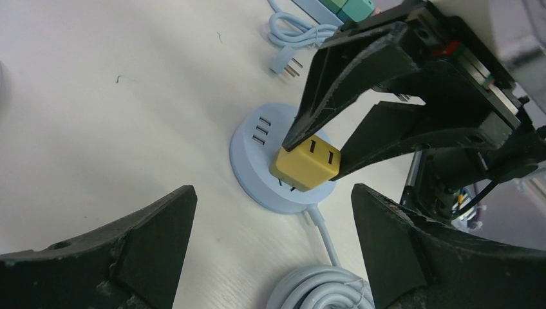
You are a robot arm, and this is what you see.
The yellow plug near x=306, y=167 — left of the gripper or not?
no
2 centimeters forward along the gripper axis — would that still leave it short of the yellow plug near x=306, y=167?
yes
